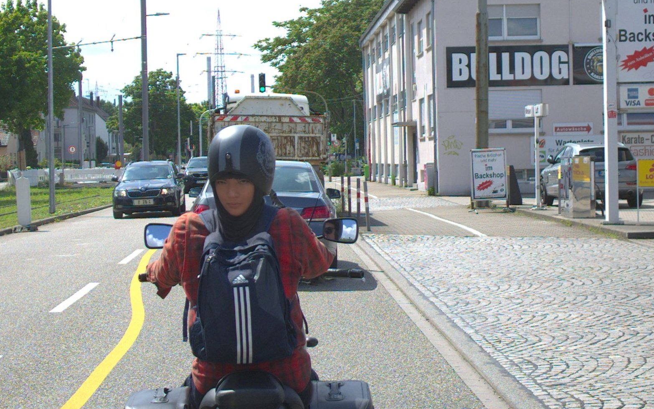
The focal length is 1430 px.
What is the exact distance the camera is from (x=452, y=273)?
18.4 m

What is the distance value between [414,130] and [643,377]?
54366mm

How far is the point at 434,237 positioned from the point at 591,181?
24.9 ft

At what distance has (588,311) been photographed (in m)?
13.6

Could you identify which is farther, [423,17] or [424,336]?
[423,17]

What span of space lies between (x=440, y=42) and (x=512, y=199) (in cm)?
1909

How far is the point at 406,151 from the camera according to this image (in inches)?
2682

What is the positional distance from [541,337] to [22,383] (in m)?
4.41

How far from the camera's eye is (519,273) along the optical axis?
58.4ft

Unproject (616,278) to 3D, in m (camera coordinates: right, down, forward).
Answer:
(3.34, 0.85, 16.64)

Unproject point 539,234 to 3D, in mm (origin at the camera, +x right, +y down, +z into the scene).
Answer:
(3703, 520, 25041)

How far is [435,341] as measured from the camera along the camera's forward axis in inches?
481

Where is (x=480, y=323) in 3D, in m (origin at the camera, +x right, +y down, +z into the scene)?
(1.40, 1.07, 13.04)

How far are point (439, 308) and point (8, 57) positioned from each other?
60.2 metres

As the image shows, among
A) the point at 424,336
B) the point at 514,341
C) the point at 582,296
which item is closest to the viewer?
the point at 514,341

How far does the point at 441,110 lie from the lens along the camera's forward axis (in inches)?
2077

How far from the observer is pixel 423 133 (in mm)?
59526

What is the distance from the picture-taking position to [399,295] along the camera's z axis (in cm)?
1602

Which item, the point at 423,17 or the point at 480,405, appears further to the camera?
the point at 423,17

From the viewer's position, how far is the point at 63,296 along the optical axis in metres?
15.7

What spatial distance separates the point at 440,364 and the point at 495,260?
9.61m

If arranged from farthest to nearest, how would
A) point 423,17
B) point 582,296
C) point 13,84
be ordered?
point 13,84, point 423,17, point 582,296
